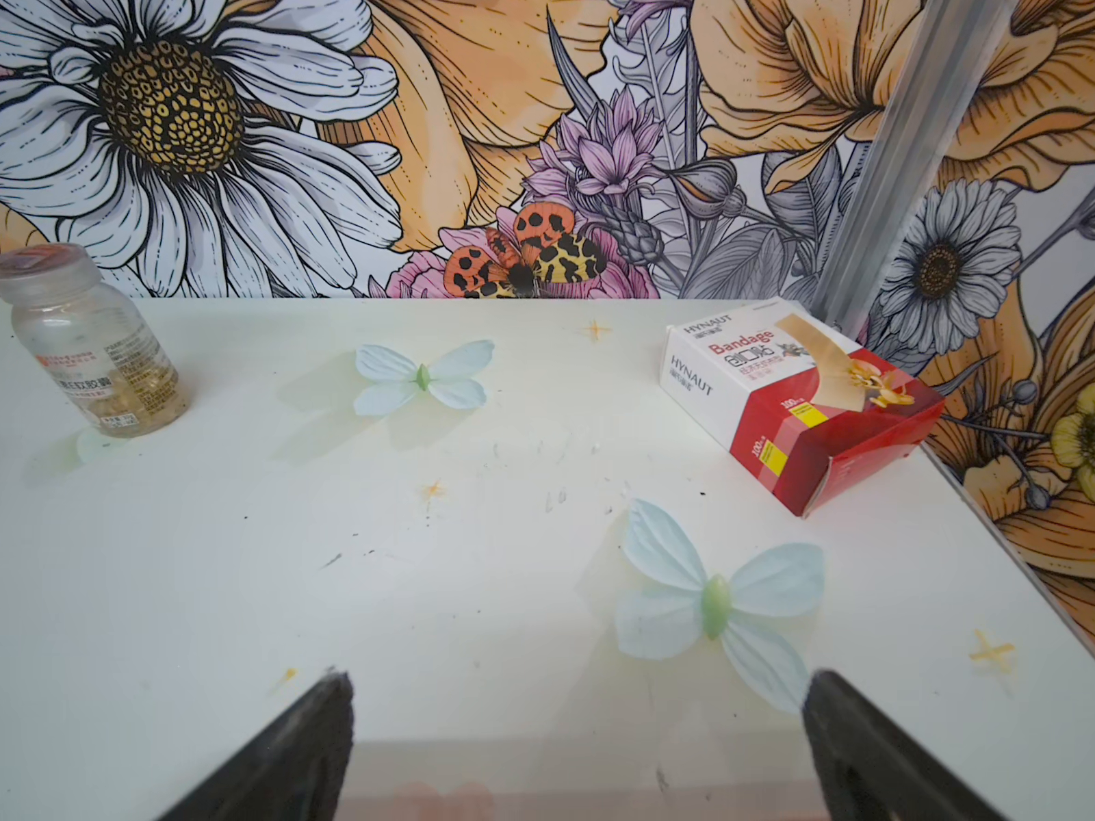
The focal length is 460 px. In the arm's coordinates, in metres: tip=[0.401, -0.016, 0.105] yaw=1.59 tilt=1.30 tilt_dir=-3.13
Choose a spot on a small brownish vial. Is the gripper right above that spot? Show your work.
Small brownish vial: pixel (89, 341)
Where the gripper would land: (572, 806)
Error right in the image ≈ -0.267 m
Error up in the image ≈ 0.176 m
Image right, in the arm's axes = (cos(yaw), sin(yaw)) = (cos(1.59), sin(1.59)) = (-0.019, 1.000)
Image up, in the arm's axes = (-sin(yaw), cos(yaw)) = (-1.000, -0.019)
Move = error right × image right + error up × image up = -0.267 × (-0.019, 1.000) + 0.176 × (-1.000, -0.019) = (-0.171, -0.270) m
Goal = tip + move = (0.401, -0.016) + (-0.171, -0.270) = (0.230, -0.286) m
Length of the move = √((-0.171)² + (-0.270)²) = 0.320 m
Lined up (within 0.02 m)? 0.320 ≥ 0.02, so no
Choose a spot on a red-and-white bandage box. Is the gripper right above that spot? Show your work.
Red-and-white bandage box: pixel (801, 404)
Where the gripper would land: (572, 806)
Error right in the image ≈ 0.122 m
Error up in the image ≈ 0.160 m
Image right, in the arm's axes = (cos(yaw), sin(yaw)) = (cos(1.59), sin(1.59)) = (-0.019, 1.000)
Image up, in the arm's axes = (-sin(yaw), cos(yaw)) = (-1.000, -0.019)
Move = error right × image right + error up × image up = 0.122 × (-0.019, 1.000) + 0.160 × (-1.000, -0.019) = (-0.162, 0.119) m
Goal = tip + move = (0.401, -0.016) + (-0.162, 0.119) = (0.239, 0.103) m
Length of the move = √((-0.162)² + 0.119²) = 0.201 m
Lined up (within 0.02 m)? 0.201 ≥ 0.02, so no
